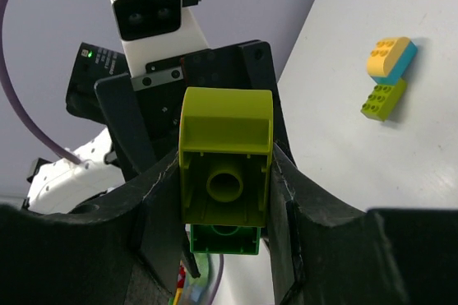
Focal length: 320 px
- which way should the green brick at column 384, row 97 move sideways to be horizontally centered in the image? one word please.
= left
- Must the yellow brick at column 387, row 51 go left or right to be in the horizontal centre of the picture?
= left
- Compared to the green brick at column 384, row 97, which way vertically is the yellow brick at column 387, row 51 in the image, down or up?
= up
